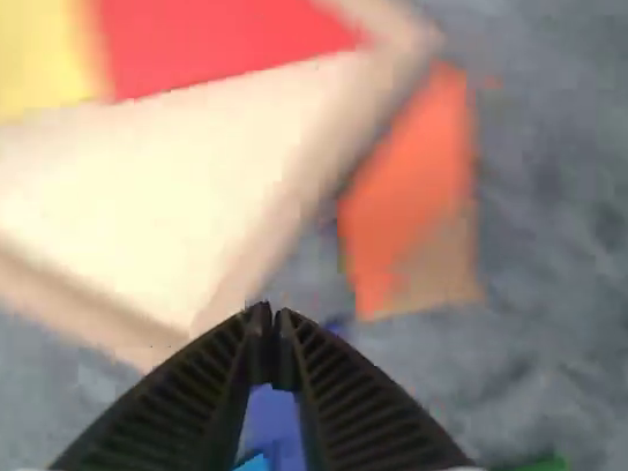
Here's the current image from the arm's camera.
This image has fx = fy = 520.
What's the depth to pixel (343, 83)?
13.8 cm
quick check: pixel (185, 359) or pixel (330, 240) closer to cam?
pixel (185, 359)
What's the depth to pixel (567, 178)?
15.7 cm
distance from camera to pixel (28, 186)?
14.6 cm
